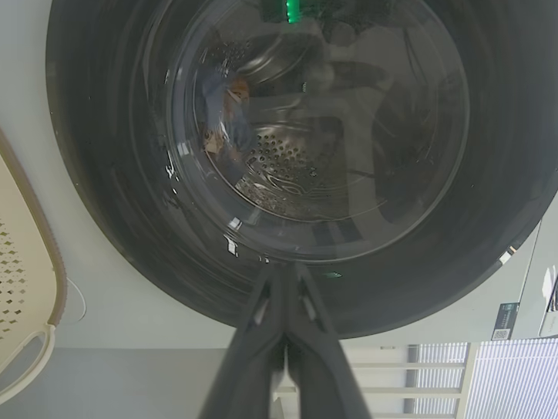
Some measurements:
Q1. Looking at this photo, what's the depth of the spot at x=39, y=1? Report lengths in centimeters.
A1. 33.2

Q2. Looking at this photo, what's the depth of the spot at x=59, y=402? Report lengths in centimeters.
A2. 62.5

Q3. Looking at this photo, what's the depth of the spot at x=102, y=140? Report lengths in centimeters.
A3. 35.5

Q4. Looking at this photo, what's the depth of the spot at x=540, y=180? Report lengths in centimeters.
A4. 31.8

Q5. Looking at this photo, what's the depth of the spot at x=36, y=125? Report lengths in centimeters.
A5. 39.3

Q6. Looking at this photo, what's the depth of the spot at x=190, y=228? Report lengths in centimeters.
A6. 41.3

